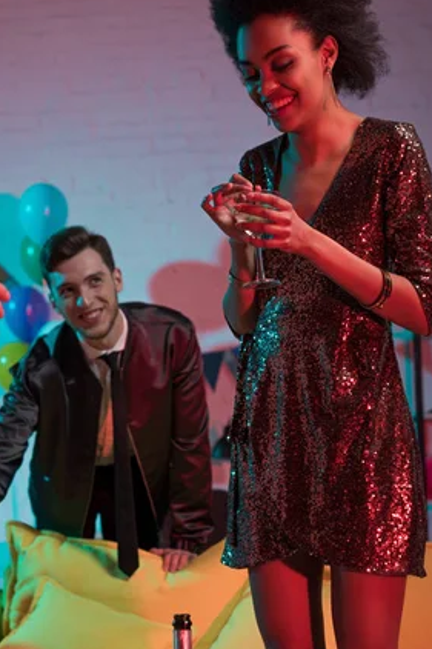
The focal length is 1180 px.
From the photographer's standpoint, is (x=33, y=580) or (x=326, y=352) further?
(x=33, y=580)

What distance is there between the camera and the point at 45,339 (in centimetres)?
395

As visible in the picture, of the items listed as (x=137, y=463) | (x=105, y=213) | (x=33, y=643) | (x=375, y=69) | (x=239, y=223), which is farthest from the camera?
(x=105, y=213)

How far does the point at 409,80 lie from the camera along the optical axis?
4.63 metres

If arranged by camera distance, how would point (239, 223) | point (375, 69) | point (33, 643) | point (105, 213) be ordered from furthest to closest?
point (105, 213) → point (33, 643) → point (375, 69) → point (239, 223)

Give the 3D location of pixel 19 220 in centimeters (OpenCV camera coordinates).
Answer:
(-77, -41, 461)

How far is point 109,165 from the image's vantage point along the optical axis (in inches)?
183

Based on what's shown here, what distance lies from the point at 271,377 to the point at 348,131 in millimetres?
445

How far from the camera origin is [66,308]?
3.90m

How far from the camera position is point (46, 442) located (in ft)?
12.7

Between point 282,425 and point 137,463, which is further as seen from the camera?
point 137,463

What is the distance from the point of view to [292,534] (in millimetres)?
1933

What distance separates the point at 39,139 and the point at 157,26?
2.11ft

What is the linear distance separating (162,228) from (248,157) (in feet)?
7.99

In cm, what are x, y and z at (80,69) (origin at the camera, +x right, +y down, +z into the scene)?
(-54, -101, 470)

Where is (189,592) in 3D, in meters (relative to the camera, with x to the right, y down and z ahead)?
(-0.07, 0.76, 3.30)

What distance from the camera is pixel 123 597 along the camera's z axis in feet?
10.8

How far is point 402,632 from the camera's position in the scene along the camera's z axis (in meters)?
3.11

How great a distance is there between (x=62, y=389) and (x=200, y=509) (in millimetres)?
602

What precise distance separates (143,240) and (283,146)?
2.50 m

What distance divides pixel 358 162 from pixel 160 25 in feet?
9.44

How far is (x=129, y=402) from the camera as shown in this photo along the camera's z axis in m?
3.85

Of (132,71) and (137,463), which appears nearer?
(137,463)
